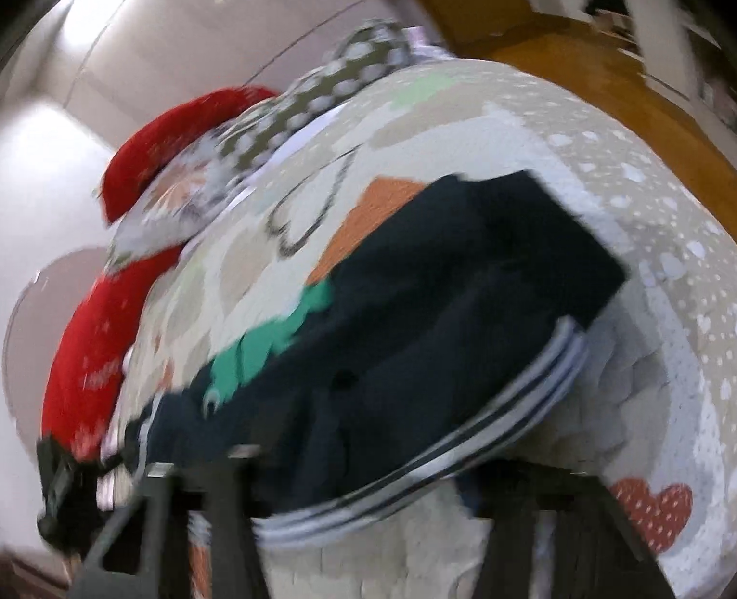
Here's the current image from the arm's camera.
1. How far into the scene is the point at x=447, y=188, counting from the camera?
4.0 inches.
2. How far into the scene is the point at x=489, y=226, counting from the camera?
3.5 inches.
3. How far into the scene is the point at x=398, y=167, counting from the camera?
7.8 inches.
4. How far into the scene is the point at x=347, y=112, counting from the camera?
14.3 inches.
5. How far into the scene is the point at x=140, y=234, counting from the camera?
20.8 inches.
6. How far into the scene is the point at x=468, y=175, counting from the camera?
6.1 inches.
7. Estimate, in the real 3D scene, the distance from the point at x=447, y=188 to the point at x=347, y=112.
13.8 inches.
